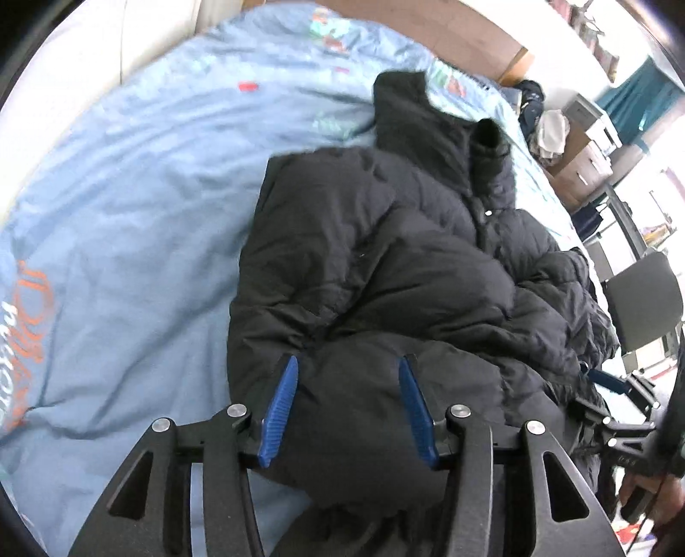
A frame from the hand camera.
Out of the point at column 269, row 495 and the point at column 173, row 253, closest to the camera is the point at column 269, row 495.
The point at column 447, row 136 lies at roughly twenty-nine centimetres from the camera.
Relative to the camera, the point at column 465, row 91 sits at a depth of seventy-nine centimetres.
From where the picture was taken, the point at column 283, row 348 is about fourteen centimetres away.
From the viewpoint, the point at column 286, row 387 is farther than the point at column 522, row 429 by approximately three centimetres.
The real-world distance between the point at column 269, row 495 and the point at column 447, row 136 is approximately forty-two centimetres.
